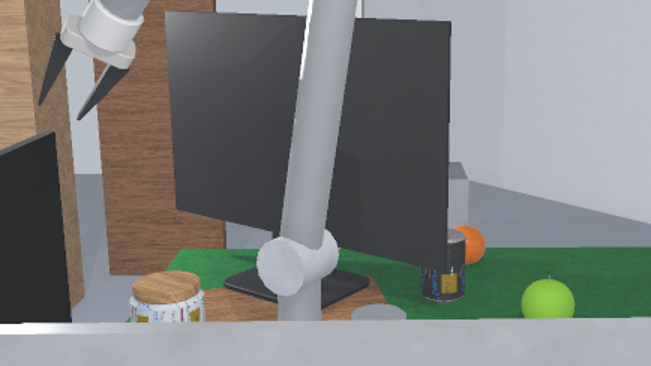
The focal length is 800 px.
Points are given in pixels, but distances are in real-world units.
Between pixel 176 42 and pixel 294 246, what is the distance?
63.0cm

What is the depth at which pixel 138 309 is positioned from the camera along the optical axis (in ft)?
3.34

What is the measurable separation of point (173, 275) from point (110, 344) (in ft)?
1.39

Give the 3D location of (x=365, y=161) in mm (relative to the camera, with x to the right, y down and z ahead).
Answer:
(64, -35, 1288)

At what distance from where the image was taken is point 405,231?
1.26 m

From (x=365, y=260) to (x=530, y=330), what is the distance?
0.95 meters

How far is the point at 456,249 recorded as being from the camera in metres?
1.32

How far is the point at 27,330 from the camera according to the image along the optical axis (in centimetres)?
65.4

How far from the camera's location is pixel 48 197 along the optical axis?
1.61 m

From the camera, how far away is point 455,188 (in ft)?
9.23

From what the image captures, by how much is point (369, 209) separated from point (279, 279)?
0.28 m

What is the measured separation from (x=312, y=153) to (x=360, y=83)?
0.933 ft

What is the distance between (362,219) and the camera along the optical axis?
1315mm

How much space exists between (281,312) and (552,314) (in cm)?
40.8

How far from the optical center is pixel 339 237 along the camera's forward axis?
1.35 metres

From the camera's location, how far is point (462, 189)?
9.233 ft

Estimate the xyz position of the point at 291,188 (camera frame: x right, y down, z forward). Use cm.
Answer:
(-4.2, 0.7, 104.0)

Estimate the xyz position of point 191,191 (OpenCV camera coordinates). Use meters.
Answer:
(-0.253, 0.015, 1.576)
